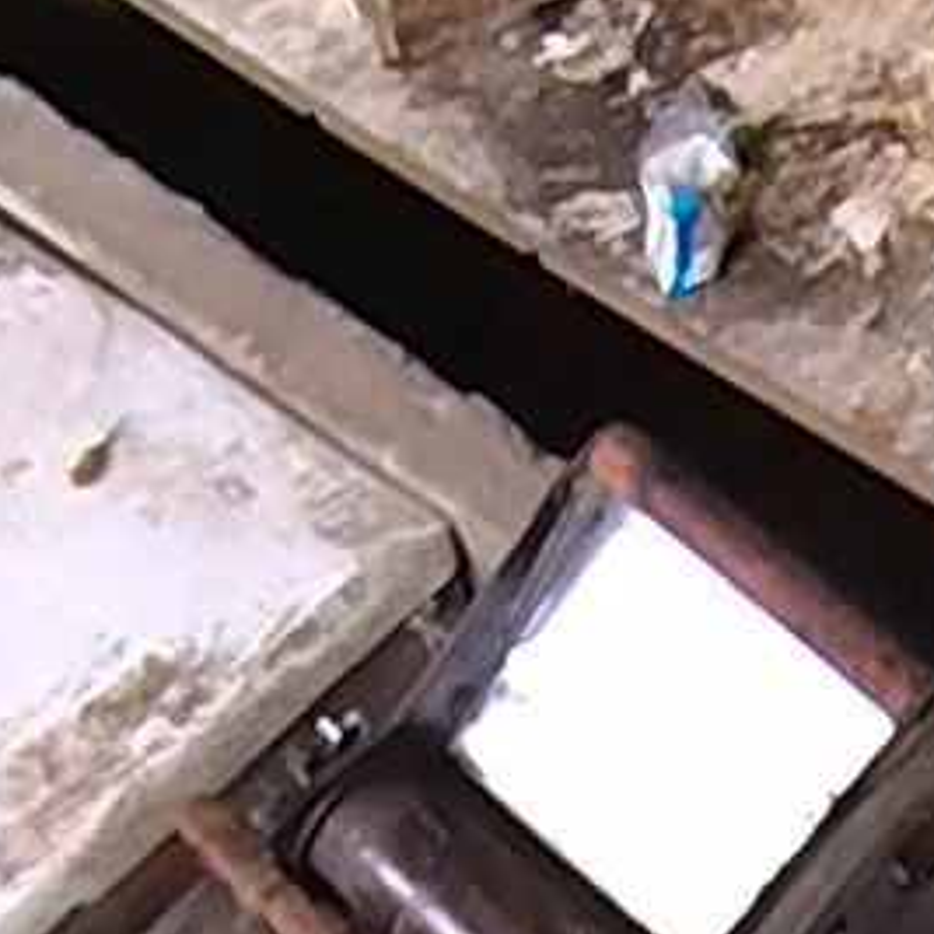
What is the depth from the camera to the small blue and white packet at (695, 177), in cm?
122.2
